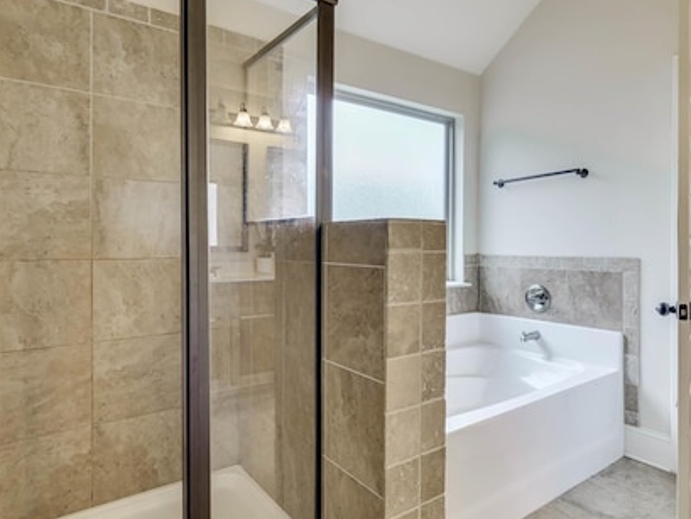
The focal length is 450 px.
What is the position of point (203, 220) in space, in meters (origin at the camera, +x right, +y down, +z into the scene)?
(-0.41, -0.12, 1.42)

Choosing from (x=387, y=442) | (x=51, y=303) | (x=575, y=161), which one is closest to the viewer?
(x=387, y=442)

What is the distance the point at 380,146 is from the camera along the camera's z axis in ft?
9.25

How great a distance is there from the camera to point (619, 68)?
223 centimetres

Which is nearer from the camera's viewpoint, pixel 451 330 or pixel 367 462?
pixel 367 462

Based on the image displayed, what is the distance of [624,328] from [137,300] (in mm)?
2394

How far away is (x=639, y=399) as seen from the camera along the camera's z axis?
2187mm

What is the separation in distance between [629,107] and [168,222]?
2.35 metres

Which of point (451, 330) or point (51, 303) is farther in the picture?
point (451, 330)

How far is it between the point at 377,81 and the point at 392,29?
30cm

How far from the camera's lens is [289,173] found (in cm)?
183

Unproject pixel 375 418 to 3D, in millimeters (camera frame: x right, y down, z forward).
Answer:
(101, 472, 1338)

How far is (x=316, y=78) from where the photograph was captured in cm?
175

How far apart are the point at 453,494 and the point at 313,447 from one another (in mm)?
542

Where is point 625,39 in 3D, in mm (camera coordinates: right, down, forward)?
(1499, -1171, 2203)

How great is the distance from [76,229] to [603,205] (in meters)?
2.52

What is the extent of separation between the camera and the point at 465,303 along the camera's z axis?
304 centimetres

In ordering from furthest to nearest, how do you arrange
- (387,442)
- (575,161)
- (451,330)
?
(451,330) > (575,161) > (387,442)

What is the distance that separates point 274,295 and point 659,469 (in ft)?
6.88

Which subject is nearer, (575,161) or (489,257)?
(575,161)

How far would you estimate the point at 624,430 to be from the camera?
223cm

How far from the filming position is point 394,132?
2874 millimetres

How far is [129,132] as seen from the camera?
6.72ft
